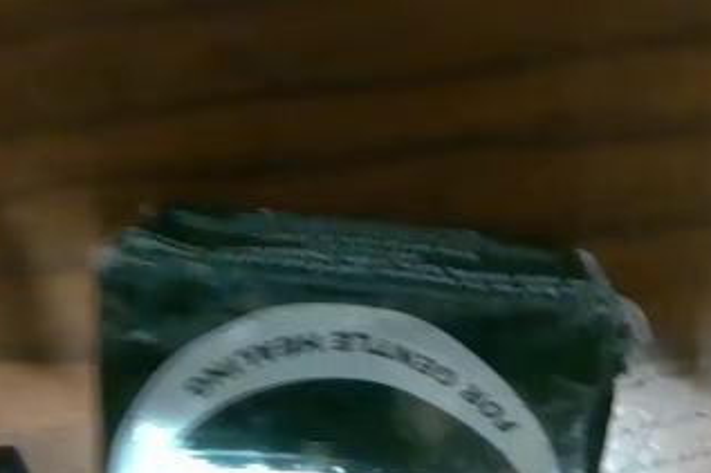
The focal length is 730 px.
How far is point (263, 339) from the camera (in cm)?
8.4
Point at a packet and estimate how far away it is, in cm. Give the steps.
Position in the image: (359, 371)
Endpoints: (104, 425), (604, 425)
Span in pixels = 604 - 104 = 500 px
True span ≈ 5.9 cm
Distance from the camera = focal length · true span / span in pixels = 730 · 5.9 / 500 = 8.6 cm
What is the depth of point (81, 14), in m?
0.101
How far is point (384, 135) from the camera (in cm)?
10.3
